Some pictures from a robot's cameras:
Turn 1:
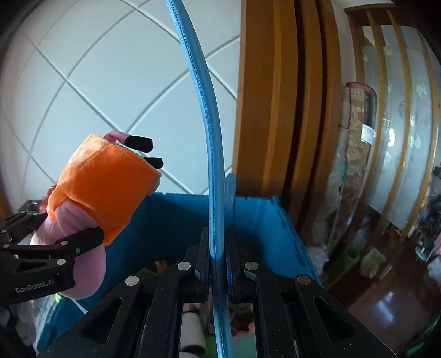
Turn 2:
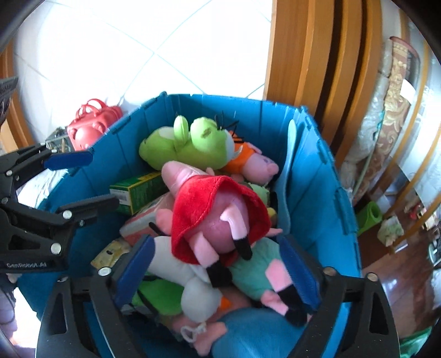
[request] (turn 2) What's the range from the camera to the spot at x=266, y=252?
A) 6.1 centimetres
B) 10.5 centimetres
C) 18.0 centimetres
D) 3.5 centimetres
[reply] C
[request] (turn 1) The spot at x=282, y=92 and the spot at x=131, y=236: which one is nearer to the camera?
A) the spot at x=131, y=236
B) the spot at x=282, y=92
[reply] A
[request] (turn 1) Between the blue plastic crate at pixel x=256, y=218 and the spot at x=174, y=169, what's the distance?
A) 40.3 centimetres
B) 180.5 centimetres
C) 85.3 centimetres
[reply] A
